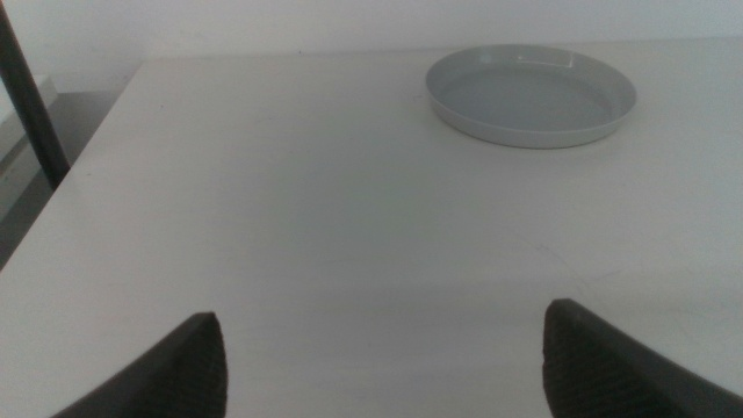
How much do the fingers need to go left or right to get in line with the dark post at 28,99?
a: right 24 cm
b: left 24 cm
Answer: b
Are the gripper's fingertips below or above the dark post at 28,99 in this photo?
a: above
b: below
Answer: b
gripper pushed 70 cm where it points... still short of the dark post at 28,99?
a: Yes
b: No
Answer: b
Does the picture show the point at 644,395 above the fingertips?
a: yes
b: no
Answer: b
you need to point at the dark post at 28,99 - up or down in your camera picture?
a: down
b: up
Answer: b
